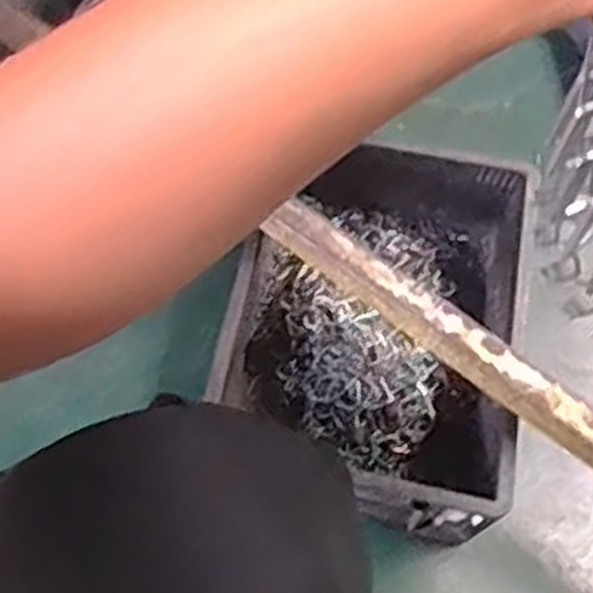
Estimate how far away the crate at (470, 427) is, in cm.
83.5
